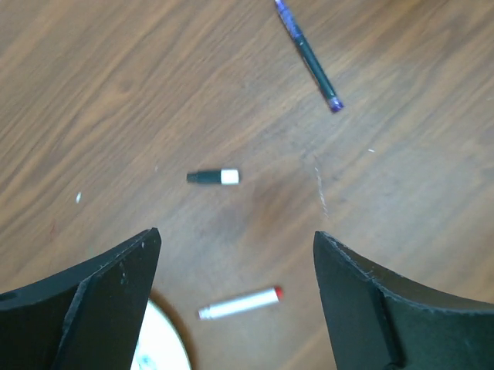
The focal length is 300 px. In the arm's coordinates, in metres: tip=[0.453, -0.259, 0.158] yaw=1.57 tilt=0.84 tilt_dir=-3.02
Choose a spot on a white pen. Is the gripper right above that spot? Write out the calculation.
White pen: at (272, 296)
Going straight down, the gripper lands at: (261, 212)
Offset right in the picture ≈ 0.011 m
Offset up in the picture ≈ -0.079 m
Picture right, in the arm's axes = (cos(yaw), sin(yaw)) = (cos(1.57), sin(1.57)) = (0.001, 1.000)
Picture up, in the arm's axes = (-sin(yaw), cos(yaw)) = (-1.000, 0.001)
Move = offset right * picture right + offset up * picture up = 0.011 * (0.001, 1.000) + (-0.079) * (-1.000, 0.001) = (0.079, 0.011) m
Target = tip + move = (0.453, -0.259) + (0.079, 0.011) = (0.532, -0.248) m
Distance to move = sqrt(0.079^2 + 0.011^2) = 0.080 m
Lined up (within 0.02 m)? 0.080 >= 0.02, so no
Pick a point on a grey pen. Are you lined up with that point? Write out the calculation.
Grey pen: at (306, 52)
Going straight down, the gripper lands at: (261, 212)
Offset right in the picture ≈ 0.042 m
Offset up in the picture ≈ 0.146 m
Picture right, in the arm's axes = (cos(yaw), sin(yaw)) = (cos(1.57), sin(1.57)) = (0.001, 1.000)
Picture up, in the arm's axes = (-sin(yaw), cos(yaw)) = (-1.000, 0.001)
Move = offset right * picture right + offset up * picture up = 0.042 * (0.001, 1.000) + 0.146 * (-1.000, 0.001) = (-0.146, 0.042) m
Target = tip + move = (0.453, -0.259) + (-0.146, 0.042) = (0.307, -0.217) m
Distance to move = sqrt((-0.146)^2 + 0.042^2) = 0.152 m
Lined up (within 0.02 m)? 0.152 >= 0.02, so no
